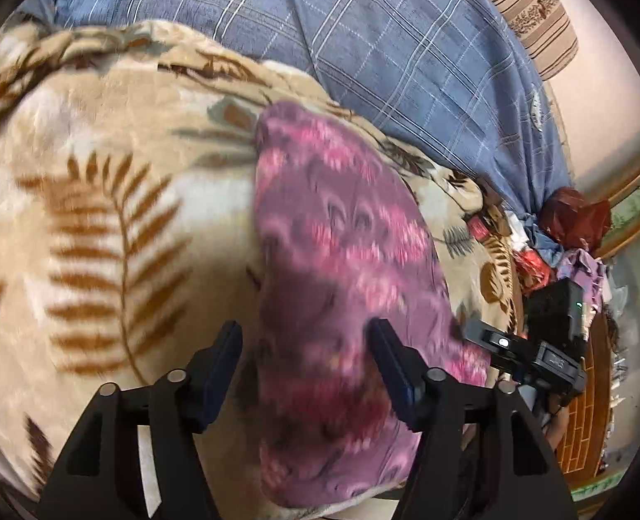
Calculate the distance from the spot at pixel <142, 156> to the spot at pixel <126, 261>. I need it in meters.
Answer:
I'd say 0.084 m.
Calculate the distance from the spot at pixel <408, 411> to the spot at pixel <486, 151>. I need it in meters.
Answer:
I'd say 0.581 m.
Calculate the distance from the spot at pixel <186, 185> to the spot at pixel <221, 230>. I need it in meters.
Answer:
I'd say 0.045 m.
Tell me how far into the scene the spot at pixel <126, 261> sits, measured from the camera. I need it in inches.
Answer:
I'd estimate 4.7 in.
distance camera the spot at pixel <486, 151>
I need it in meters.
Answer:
About 0.440 m from the camera.
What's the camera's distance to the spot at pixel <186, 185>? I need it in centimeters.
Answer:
Around 16.0 cm.
